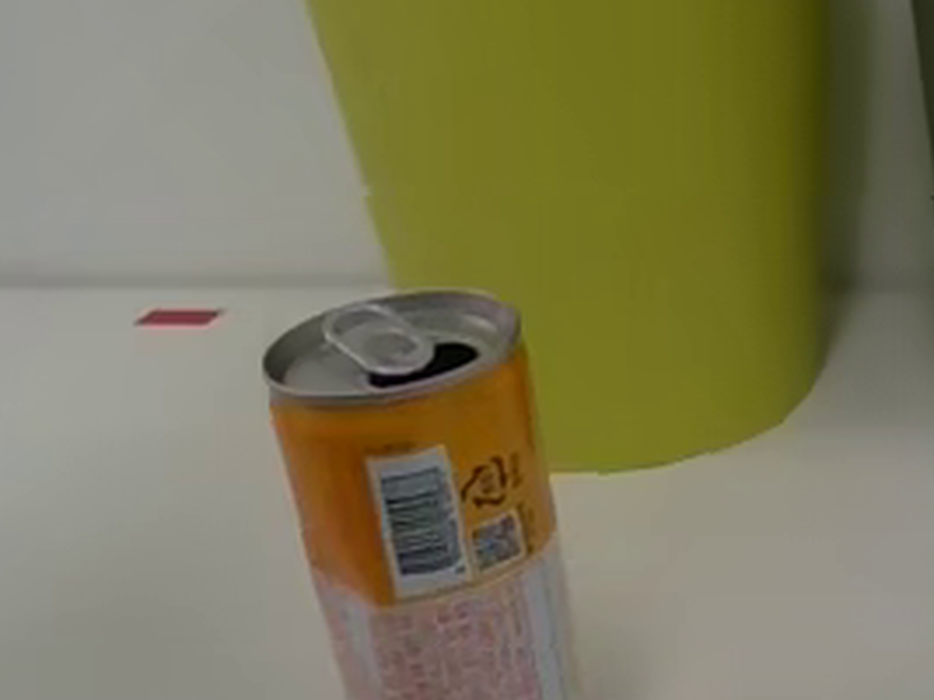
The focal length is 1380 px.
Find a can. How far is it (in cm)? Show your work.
Pixel: (446, 596)
Endpoints: (327, 625), (564, 581)
Apparent size = √((564 - 327)² + (625 - 581)²) = 241 px
True size ≈ 4.9 cm
Distance = focal length × true size / apparent size = 1380 × 4.9 / 241 = 28.1 cm
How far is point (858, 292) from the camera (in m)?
0.623
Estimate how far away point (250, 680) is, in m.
0.406
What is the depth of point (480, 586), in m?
0.271
